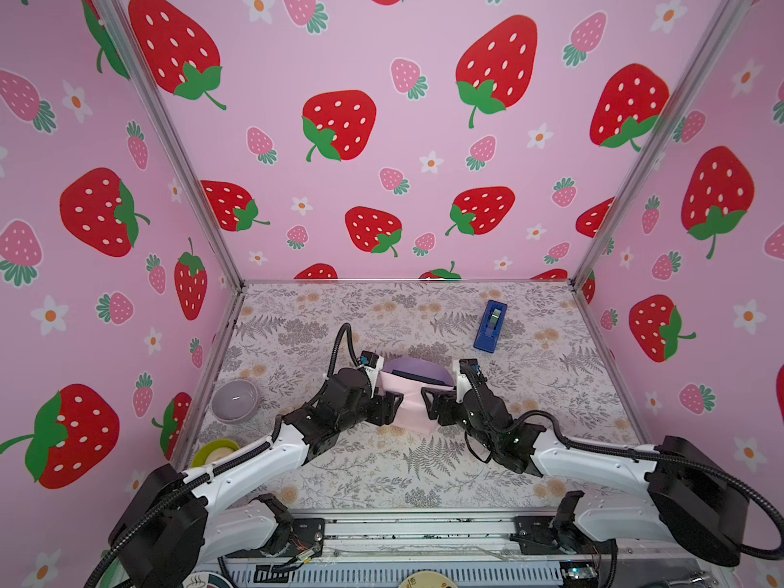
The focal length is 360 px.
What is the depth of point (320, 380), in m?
0.999
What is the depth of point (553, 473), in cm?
58.7
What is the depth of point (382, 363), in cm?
77.1
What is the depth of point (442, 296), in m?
1.207
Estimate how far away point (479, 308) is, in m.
1.170
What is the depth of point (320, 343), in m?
1.083
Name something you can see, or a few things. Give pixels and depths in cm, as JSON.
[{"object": "blue tape dispenser", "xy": [490, 327], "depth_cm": 104.5}]
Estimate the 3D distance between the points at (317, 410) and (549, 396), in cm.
64.7
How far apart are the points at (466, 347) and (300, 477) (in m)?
0.572
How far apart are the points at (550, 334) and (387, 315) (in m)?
0.507
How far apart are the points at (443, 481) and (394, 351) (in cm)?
37.9
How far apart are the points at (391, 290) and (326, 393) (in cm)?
63.9
